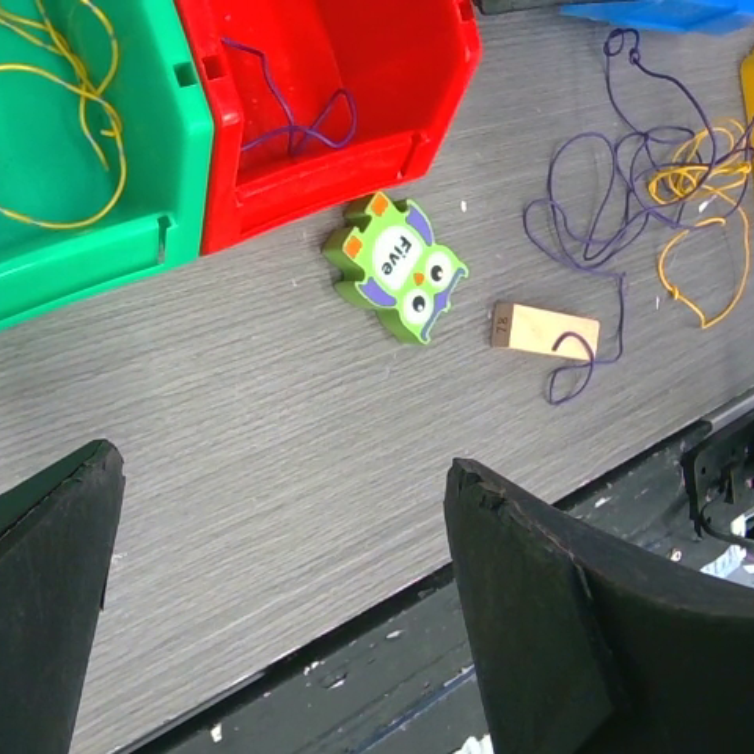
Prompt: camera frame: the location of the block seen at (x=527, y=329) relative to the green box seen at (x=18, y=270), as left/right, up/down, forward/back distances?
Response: right by 21.9 cm; down by 0.7 cm; forward by 16.1 cm

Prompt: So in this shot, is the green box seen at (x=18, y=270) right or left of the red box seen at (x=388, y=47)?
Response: left

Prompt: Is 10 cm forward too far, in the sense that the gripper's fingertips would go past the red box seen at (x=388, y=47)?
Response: no

